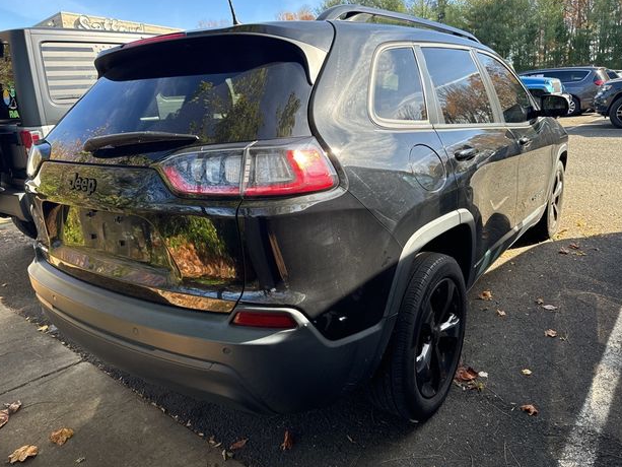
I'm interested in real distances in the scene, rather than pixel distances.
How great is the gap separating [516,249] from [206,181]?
3.91m

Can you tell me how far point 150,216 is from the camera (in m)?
1.82

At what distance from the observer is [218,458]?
2.28 meters

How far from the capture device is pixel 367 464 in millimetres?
2171

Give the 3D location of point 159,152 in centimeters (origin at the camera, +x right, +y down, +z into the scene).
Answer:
(-56, -30, 183)

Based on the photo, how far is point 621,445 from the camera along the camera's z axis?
2.19 meters

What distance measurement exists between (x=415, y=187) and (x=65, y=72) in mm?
4642

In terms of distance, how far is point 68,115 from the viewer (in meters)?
2.54

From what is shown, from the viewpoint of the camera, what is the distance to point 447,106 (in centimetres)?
266

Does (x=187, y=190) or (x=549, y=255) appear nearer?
(x=187, y=190)

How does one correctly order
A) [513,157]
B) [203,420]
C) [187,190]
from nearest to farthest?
[187,190] < [203,420] < [513,157]

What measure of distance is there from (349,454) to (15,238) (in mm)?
5665

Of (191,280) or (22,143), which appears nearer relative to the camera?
(191,280)

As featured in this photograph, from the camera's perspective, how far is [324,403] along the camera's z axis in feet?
6.21

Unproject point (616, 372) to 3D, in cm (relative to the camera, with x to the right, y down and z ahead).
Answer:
(169, 77, 271)

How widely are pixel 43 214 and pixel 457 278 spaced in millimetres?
2064

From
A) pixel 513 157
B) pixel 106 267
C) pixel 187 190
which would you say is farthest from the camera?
pixel 513 157

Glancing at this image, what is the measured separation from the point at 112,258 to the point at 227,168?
74cm

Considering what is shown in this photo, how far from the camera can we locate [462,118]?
9.11ft

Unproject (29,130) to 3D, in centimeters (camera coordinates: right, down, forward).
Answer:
(-264, -97, 464)

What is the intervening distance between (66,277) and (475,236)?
2.11 metres

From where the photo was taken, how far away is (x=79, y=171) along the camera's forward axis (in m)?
2.09

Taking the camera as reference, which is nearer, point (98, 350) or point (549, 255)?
point (98, 350)
